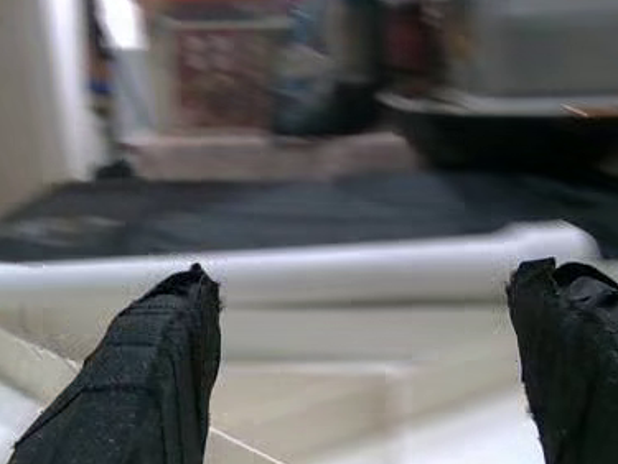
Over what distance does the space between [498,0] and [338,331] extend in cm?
54.6

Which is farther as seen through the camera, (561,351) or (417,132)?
(417,132)

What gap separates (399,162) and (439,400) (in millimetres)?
825

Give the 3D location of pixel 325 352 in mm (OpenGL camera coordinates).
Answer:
(9, -68, -380)

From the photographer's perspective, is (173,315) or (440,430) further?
(440,430)

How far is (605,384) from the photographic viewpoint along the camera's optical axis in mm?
74

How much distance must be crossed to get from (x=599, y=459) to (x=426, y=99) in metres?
0.846

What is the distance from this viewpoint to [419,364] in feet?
1.133

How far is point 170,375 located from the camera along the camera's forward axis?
78 mm

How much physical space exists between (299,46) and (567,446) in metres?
1.096

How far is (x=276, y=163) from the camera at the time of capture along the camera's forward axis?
1145 millimetres

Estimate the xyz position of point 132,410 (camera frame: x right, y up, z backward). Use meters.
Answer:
(-0.018, -0.018, -0.069)

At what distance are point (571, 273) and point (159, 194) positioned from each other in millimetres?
780

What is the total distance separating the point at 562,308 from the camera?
0.087 meters

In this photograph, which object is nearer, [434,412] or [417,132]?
[434,412]

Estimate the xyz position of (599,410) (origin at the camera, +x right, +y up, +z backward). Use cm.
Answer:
(3.3, -2.0, -7.6)

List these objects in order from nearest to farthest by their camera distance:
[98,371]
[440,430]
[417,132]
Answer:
[98,371]
[440,430]
[417,132]

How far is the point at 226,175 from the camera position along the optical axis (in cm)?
115.9

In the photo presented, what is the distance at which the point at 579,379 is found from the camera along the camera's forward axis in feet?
0.265

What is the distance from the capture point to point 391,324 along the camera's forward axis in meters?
0.385

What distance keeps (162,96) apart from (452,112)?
567mm

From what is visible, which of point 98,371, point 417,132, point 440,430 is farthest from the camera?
point 417,132

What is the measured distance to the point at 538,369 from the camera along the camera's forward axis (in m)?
0.095
